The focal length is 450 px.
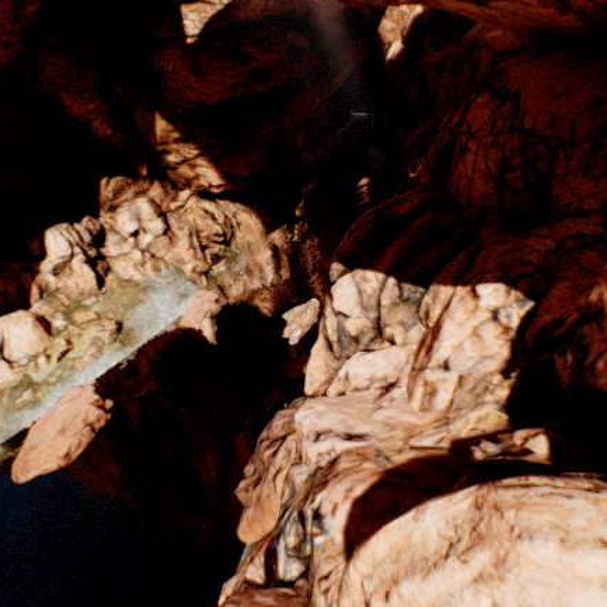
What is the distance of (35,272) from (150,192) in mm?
8575

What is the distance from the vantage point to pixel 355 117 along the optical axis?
204 ft

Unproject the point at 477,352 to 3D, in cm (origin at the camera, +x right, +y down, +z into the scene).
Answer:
(337, 93, 881)

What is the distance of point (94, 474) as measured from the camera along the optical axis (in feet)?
56.7

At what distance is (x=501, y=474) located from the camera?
5761mm

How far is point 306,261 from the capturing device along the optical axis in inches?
1079

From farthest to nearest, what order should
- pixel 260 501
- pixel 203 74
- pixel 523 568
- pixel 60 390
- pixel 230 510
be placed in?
pixel 203 74, pixel 60 390, pixel 230 510, pixel 260 501, pixel 523 568

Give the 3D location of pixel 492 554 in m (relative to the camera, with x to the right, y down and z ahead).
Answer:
(1.32, 1.74, 3.23)

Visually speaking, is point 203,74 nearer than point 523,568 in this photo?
No

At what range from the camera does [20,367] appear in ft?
78.1

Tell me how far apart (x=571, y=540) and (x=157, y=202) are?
30.1m

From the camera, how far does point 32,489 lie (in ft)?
57.8

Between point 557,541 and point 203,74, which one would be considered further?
point 203,74

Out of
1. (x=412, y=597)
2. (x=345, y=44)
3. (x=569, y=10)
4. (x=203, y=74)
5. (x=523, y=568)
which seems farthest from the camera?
(x=345, y=44)

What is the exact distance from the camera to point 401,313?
37.6ft

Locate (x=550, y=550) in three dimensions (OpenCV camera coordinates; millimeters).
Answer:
(1638, 1630, 3085)

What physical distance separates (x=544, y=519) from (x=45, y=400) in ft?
80.1

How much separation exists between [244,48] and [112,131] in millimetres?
9682

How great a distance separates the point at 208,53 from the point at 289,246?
42.3ft

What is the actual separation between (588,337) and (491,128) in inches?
278

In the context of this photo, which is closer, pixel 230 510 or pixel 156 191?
pixel 230 510

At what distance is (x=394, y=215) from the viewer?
40.7ft

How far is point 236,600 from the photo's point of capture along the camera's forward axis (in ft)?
22.5
